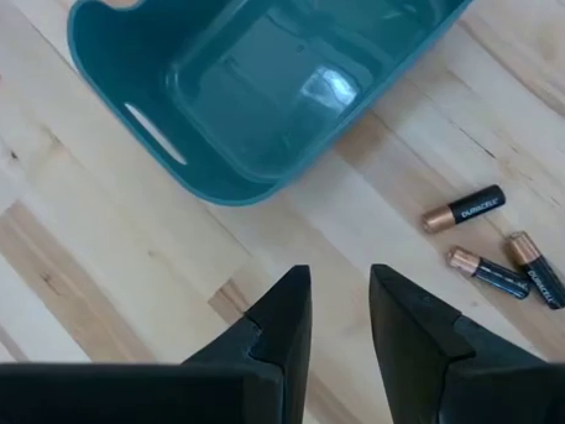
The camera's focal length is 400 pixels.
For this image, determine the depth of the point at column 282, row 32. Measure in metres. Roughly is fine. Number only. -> 0.27
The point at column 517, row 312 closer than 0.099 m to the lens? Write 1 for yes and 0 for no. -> 0
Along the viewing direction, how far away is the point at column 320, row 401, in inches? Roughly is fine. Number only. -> 10
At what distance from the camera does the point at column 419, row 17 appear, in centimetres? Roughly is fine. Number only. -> 25
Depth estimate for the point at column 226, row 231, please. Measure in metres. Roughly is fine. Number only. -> 0.27
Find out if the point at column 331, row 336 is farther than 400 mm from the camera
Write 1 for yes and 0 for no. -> 0
